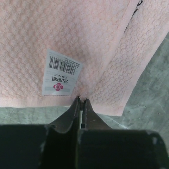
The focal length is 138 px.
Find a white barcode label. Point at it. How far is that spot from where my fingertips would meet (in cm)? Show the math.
Where the fingertips would meet: pixel (83, 101), depth ~ 14.9 cm
White barcode label: pixel (60, 73), depth ~ 13.3 cm
Ahead = object depth - fingertip depth = 13.3 - 14.9 = -1.6 cm
Right of the fingertips ~ -2.1 cm
Down from the fingertips ~ -3.0 cm
Straight-line distance = sqrt(ahead**2 + right**2 + down**2) = sqrt((-1.6)**2 + (-2.1)**2 + (-3.0)**2) = 4.0 cm
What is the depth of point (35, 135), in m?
0.032
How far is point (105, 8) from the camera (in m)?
0.108
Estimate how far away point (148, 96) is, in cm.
16.3
